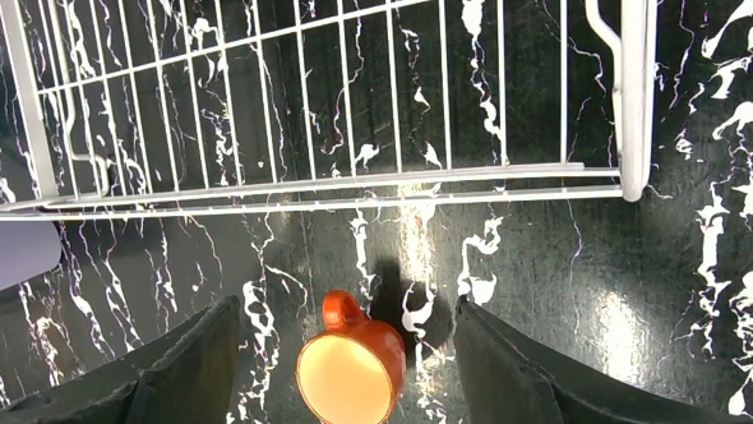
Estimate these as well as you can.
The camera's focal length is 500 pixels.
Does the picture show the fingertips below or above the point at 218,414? above
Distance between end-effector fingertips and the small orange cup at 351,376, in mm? about 151 millimetres
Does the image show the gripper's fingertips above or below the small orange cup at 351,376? above
